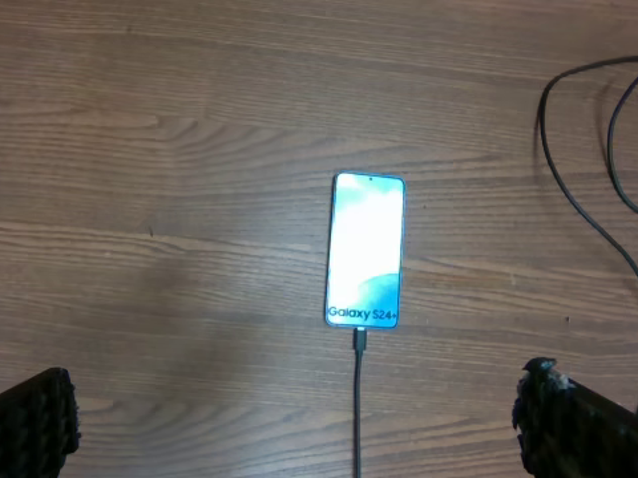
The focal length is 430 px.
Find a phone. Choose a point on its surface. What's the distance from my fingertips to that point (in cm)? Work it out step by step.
Where the fingertips would meet: pixel (280, 392), depth ≈ 9.5 cm
Phone: pixel (367, 217), depth ≈ 44.8 cm
Ahead = object depth − fingertip depth = 44.8 − 9.5 = 35.3 cm
Right of the fingertips ≈ 8.7 cm
Down from the fingertips ≈ -5.8 cm
Straight-line distance = √(ahead² + right² + down²) = √(35.3² + 8.7² + (-5.8)²) = 36.8 cm
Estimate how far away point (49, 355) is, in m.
0.411
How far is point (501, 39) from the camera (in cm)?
49.5
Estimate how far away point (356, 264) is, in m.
0.442
